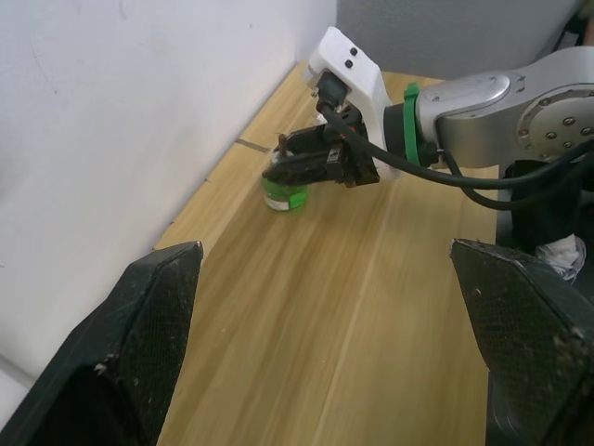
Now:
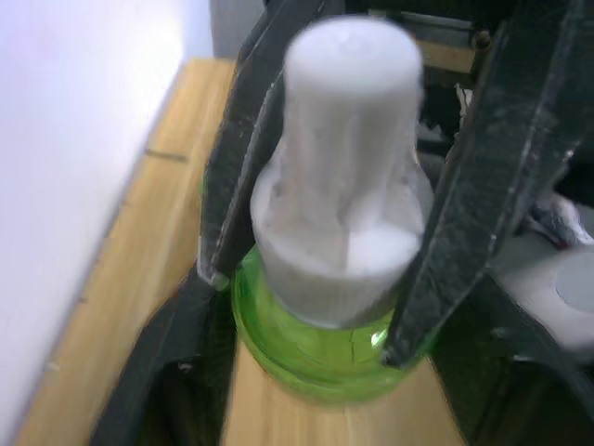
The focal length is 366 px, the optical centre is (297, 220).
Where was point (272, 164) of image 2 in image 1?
moved
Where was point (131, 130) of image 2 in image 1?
[226, 118]
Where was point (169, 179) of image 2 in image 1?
[247, 166]
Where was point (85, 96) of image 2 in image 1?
[189, 86]
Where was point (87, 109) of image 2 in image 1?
[188, 97]
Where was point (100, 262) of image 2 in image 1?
[174, 223]
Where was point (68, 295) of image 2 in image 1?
[142, 243]
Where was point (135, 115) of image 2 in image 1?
[232, 106]
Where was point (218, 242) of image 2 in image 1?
moved
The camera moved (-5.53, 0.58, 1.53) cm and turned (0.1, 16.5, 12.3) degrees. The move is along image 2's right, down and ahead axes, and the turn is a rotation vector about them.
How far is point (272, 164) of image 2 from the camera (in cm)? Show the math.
Match in image 1: it moved, so can't triangulate
Depth by eye ~ 6.2 cm
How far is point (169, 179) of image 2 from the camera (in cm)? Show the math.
Match in image 1: (247, 166)
Lens distortion: small
Corrected for the turn = (247, 166) rotated by (-0.1, -16.5, -12.3) degrees = (121, 187)
Disparity in x = 121 - 169 = -48 px
Pixels from centre = 121 - 297 = -176 px
Depth = (focal length * move right - pixels from centre * move ahead) / disparity = (366 * (-5.53) - (-176) * 1.53) / (-48) = (-2023.98 - (-269.28)) / (-48) = -1754.7 / (-48) = 36.6 cm
